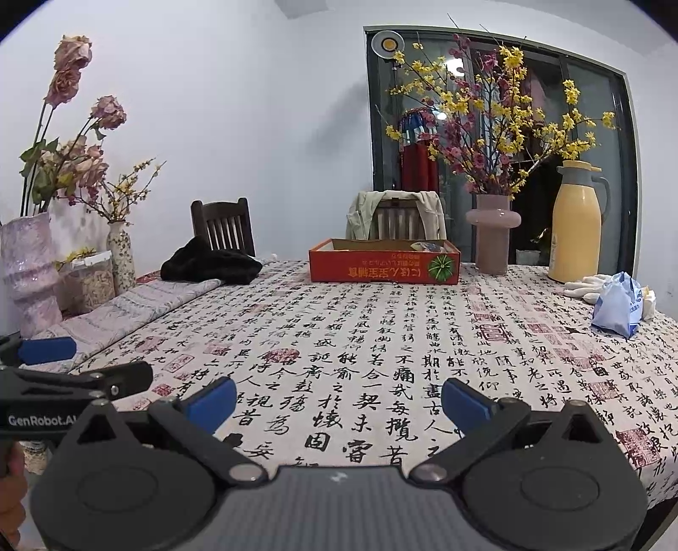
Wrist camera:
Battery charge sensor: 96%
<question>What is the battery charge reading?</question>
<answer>The battery charge reads 96%.</answer>
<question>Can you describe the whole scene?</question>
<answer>A large table with a cloth printed in dark Chinese characters fills much of a white-walled room, with chairs at its far side and a dark-framed glass door behind. Vases of flowers, an open shallow box, a jug, a dark piece of fabric and a blue and white packet sit on it. Black gripper parts with blue pads are in the foreground.</answer>
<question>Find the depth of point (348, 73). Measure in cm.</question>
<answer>Looks like 185 centimetres.</answer>
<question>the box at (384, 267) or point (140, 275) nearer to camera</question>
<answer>I'd say the box at (384, 267).</answer>
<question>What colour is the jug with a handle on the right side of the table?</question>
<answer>The jug is pale yellow.</answer>
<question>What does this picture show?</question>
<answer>It shows a gripper facing a table covered with a calligraphy-print cloth, with vases of flowers, an open box and other household items on it.</answer>
